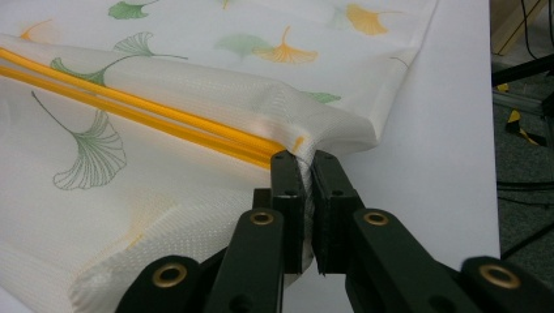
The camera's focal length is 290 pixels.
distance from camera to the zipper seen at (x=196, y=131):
0.161 meters.
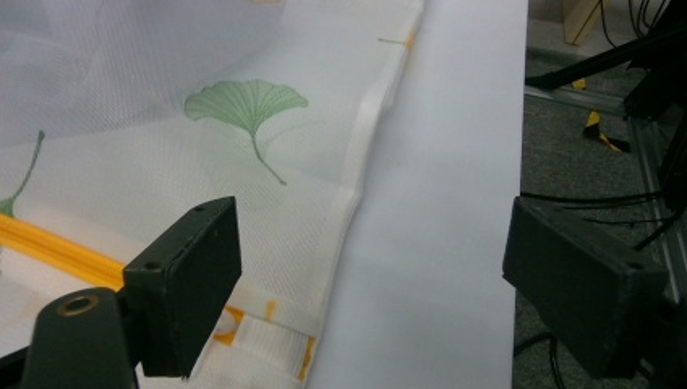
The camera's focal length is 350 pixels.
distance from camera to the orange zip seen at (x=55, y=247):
0.143 meters.
